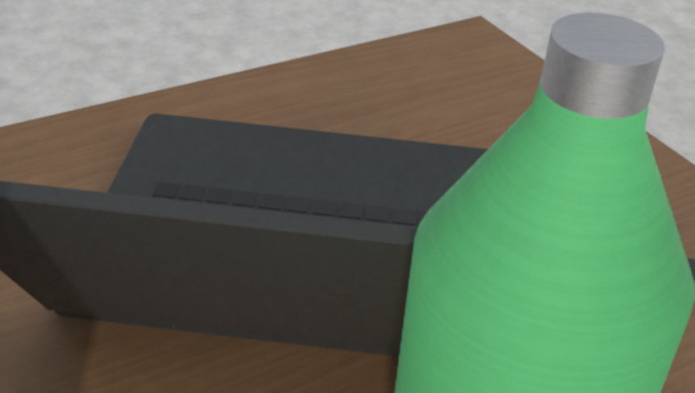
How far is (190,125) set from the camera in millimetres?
746

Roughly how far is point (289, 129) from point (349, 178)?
0.077 metres

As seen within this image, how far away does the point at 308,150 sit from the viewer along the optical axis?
72.8cm

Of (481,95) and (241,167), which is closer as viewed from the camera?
(241,167)

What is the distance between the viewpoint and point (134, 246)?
0.434 m

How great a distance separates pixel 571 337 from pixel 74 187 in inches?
19.94

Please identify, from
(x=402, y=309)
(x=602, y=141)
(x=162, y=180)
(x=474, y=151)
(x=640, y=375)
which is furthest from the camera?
(x=474, y=151)

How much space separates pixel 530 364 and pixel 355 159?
0.463m

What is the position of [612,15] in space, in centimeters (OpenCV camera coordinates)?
(7.4, -5.0, 26.3)

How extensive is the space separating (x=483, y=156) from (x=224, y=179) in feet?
1.398

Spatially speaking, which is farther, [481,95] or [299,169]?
[481,95]

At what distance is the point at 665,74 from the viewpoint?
251.7cm

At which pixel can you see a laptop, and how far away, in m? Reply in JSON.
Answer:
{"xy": [237, 247], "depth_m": 0.416}

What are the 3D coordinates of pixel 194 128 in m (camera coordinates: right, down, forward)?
(-0.120, -0.054, 0.744)

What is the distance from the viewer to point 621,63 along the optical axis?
0.242 metres

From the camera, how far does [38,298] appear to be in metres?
0.557

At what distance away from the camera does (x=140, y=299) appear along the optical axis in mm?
528

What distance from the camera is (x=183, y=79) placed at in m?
2.360
